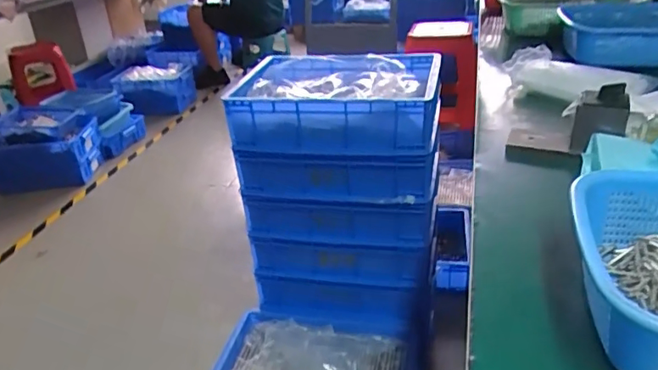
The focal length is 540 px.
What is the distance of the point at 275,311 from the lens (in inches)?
48.48

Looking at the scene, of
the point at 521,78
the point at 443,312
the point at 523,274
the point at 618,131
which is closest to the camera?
the point at 523,274

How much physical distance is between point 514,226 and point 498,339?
16.0cm

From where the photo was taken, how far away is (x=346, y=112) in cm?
99.0

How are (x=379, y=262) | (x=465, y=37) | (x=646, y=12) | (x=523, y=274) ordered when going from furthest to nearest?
(x=465, y=37) > (x=379, y=262) > (x=646, y=12) > (x=523, y=274)

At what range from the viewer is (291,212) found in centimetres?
112.6

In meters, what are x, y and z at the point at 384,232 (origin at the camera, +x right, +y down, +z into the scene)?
(0.113, 0.097, 1.093)

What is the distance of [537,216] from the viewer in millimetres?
542

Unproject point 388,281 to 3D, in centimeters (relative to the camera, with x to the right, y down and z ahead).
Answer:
(12.9, 20.7, 115.5)

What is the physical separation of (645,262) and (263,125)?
75.6 cm

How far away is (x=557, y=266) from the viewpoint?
473mm

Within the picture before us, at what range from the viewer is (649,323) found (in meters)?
0.319

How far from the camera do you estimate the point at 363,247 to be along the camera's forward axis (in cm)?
113.3

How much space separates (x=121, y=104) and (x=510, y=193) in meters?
2.495

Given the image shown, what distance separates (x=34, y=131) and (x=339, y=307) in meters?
1.794

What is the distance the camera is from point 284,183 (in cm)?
110.1

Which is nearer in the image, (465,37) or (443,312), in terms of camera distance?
(443,312)

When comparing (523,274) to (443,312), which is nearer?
(523,274)

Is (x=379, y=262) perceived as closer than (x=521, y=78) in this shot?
No

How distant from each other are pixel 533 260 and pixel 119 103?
2.596 metres

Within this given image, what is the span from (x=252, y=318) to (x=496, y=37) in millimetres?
857

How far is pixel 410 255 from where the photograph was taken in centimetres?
111.2

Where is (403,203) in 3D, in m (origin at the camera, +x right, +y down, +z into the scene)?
(0.144, 0.035, 1.045)
